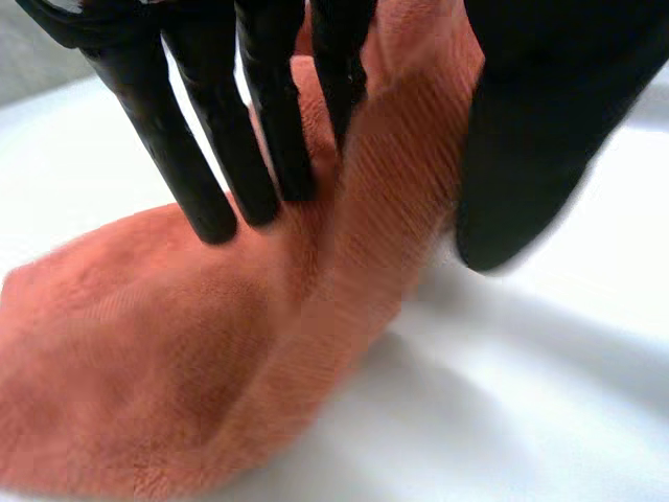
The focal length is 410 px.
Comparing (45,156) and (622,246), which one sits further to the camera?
(45,156)

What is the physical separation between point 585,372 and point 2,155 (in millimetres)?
631

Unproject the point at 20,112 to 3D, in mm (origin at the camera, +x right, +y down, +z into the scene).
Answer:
(-467, -211, 603)

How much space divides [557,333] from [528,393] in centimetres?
3.7

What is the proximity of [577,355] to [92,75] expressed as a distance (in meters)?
0.833

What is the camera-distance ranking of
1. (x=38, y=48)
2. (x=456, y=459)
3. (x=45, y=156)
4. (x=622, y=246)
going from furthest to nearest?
(x=38, y=48)
(x=45, y=156)
(x=622, y=246)
(x=456, y=459)

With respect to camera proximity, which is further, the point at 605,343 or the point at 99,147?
the point at 99,147

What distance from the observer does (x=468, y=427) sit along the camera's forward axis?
17.7 cm

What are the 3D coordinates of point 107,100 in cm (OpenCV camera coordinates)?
(-34.2, -23.0, 61.0)

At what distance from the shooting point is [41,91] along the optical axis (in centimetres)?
67.3

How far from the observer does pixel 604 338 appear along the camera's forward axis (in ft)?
0.633

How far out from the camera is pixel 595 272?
0.715ft

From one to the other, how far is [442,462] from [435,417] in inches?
0.74

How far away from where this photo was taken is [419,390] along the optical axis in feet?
0.625

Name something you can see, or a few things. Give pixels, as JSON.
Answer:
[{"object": "towel", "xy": [387, 209]}]

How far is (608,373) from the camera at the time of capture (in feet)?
0.598

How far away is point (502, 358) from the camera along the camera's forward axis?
19.5cm

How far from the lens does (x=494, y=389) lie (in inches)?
7.32
